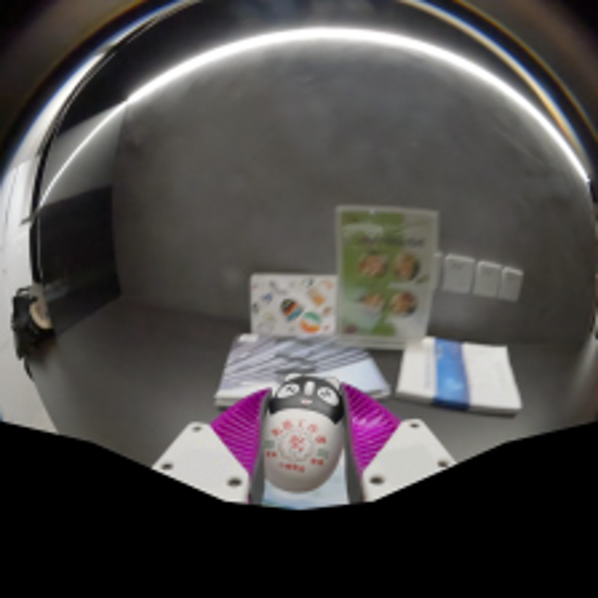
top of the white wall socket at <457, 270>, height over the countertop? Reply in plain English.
Its top is 23.0cm up.
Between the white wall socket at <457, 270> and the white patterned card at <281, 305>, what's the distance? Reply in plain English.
Best guess: 46.1cm.
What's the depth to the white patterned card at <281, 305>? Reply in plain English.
It's 57.9cm away.
